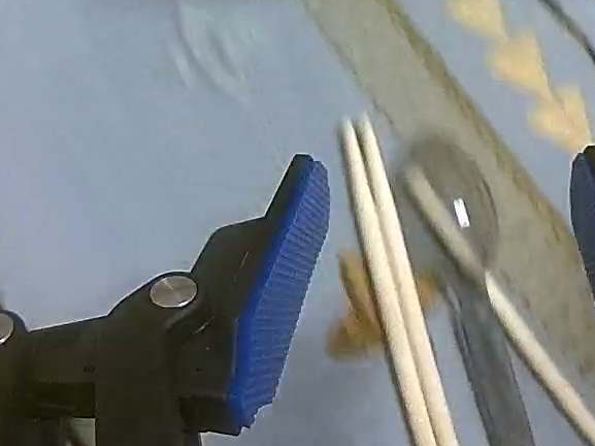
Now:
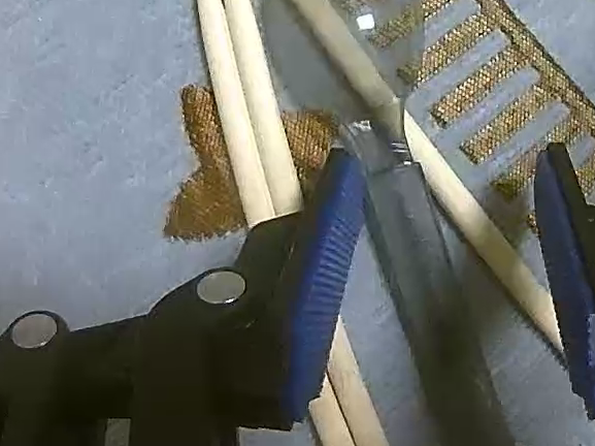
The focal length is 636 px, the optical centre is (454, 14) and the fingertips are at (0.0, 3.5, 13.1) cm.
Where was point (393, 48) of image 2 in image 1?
[480, 234]
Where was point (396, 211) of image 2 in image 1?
[482, 343]
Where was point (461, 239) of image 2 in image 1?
[521, 359]
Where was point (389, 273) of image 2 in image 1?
[476, 383]
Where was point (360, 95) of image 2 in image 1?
[458, 265]
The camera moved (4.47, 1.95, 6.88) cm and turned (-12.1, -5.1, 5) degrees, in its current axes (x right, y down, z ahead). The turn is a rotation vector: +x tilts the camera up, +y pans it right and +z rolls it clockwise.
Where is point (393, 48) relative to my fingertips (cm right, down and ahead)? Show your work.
In image 1: (480, 234)
Lens distortion: small
Corrected for the turn = (480, 234) rotated by (12.1, 5.1, -5) degrees = (547, 88)
Shift in x = 547 - 393 = 154 px
Pixels from centre = 547 - 454 = 93 px
Depth = (focal length × move right - pixels from centre × move ahead) / shift = (636 × 4.47 - 93 × 6.88) / 154 = (2842.92 - 639.84) / 154 = 2203.08 / 154 = 14.3 cm
Right of the camera = (x - centre x) × depth / focal length = (393 - 454) × 14.3 / 636 = -1.4 cm
Down from the camera = (y - centre y) × depth / focal length = (48 - 14) × 14.3 / 636 = 0.8 cm
Offset = (right, down, depth) - fingertips = (-1.4, 0.8, 14.3) - (0.0, 3.5, 13.1) = (-1.4, -2.7, 1.2) cm
Between the fingers? no
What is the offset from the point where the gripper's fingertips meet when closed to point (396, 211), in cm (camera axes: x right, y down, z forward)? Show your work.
In image 1: (482, 343)
Lens distortion: large, but it has little effect on this depth
Corrected for the turn = (482, 343) rotated by (12.1, 5.1, -5) degrees = (556, 184)
Shift in x = 556 - 396 = 160 px
Pixels from centre = 556 - 454 = 102 px
Depth = (focal length × move right - pixels from centre × move ahead) / shift = (636 × 4.47 - 102 × 6.88) / 160 = (2842.92 - 701.76) / 160 = 2141.16 / 160 = 13.4 cm
Right of the camera ≈ -1.3 cm
Down from the camera ≈ 4.3 cm
Offset = (right, down, depth) - fingertips = (-1.3, 4.3, 13.4) - (0.0, 3.5, 13.1) = (-1.3, 0.8, 0.3) cm
Between the fingers? yes
